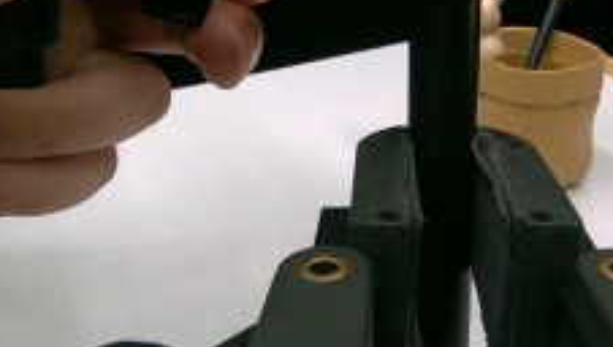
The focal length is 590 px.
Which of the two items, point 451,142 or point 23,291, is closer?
point 451,142

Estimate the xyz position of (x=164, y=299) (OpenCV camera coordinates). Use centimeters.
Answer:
(-6.0, 5.5, 26.9)

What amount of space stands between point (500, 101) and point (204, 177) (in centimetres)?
17.9

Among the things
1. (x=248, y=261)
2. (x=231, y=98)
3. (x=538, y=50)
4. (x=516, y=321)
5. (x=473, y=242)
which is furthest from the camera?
(x=231, y=98)

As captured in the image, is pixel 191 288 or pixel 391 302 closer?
pixel 391 302

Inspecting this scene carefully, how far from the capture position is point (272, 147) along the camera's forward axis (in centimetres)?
39.8

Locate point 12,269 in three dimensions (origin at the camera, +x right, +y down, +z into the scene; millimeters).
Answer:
(-136, 45, 298)

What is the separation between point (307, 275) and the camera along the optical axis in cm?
6.4

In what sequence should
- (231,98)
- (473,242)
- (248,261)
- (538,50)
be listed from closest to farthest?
(473,242)
(248,261)
(538,50)
(231,98)

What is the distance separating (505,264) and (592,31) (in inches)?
61.45

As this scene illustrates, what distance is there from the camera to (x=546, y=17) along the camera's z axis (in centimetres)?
32.3

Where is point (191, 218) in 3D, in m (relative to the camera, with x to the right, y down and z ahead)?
(-0.060, 0.024, 0.328)

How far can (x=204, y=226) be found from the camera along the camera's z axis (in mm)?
319

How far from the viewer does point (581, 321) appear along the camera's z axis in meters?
0.061

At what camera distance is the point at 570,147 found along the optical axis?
0.297 m

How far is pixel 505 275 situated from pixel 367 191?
0.067ft

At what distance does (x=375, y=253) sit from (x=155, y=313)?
210mm

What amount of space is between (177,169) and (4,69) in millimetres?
228

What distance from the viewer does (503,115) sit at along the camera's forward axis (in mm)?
296

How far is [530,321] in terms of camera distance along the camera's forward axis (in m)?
0.070

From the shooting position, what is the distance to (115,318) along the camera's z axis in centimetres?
26.0

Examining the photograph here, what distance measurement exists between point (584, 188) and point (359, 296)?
0.301 metres

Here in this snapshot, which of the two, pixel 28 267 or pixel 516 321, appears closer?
pixel 516 321
